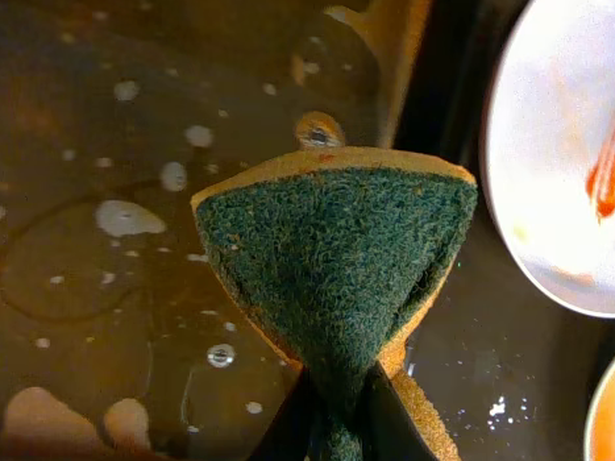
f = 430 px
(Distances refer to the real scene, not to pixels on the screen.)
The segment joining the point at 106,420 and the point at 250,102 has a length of 0.142 metres.
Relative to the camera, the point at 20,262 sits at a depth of 0.169 metres.
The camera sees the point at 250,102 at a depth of 0.178 metres.
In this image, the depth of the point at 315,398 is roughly 0.078 metres.
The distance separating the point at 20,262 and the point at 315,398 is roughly 0.142 metres.
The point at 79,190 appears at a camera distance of 0.170 metres.
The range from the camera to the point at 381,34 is 0.185 metres.
